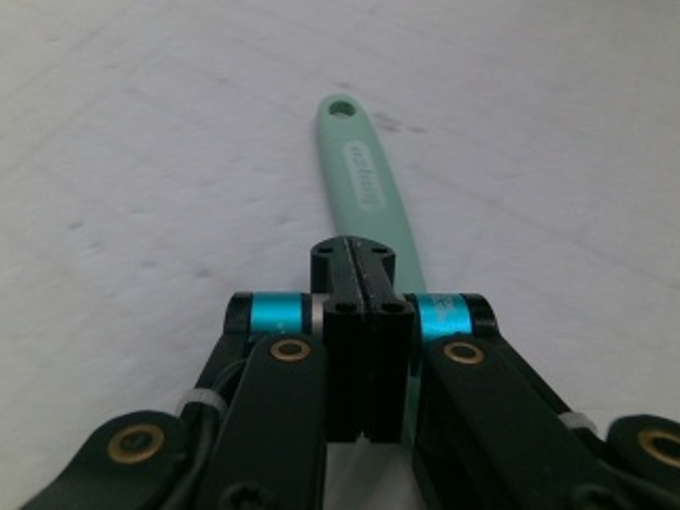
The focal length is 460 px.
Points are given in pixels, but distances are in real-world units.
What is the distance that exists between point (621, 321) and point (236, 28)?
0.510 ft

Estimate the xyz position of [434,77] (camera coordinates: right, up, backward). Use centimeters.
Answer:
(3.2, 6.1, -16.0)

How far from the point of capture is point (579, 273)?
0.125 metres

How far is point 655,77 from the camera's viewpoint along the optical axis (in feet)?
0.545

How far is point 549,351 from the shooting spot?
0.371 feet

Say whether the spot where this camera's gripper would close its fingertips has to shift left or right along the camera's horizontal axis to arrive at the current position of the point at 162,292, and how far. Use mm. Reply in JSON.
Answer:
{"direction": "left", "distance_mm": 45}

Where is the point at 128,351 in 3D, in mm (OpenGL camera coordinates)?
(-50, -23, -105)

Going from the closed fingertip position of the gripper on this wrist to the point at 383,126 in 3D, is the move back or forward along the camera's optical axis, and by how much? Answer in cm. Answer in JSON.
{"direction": "forward", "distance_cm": 3.3}

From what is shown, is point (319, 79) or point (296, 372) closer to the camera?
point (296, 372)

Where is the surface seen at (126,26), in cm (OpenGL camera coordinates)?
(-8.0, 8.6, -16.6)

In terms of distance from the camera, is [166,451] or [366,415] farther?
[366,415]

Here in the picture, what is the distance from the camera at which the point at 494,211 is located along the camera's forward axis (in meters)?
0.133

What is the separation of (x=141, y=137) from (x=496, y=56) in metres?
0.125

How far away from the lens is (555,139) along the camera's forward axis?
149 millimetres

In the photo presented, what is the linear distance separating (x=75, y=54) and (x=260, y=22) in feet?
0.223

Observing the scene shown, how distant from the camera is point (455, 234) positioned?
0.128m

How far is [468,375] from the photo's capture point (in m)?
0.065

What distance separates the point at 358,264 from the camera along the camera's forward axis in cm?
9.0

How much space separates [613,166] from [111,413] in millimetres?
153

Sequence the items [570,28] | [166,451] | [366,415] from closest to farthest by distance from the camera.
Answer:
[166,451] < [366,415] < [570,28]

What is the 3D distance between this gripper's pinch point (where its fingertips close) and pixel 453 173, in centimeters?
5.2

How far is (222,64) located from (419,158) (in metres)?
0.077

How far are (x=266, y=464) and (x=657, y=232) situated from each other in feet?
0.428

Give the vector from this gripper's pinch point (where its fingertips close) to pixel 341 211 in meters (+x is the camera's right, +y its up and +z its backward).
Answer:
(-0.001, 0.018, -0.001)

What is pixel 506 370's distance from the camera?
0.066 meters

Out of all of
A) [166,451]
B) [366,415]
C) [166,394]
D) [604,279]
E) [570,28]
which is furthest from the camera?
[570,28]

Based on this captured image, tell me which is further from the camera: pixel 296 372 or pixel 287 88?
pixel 287 88
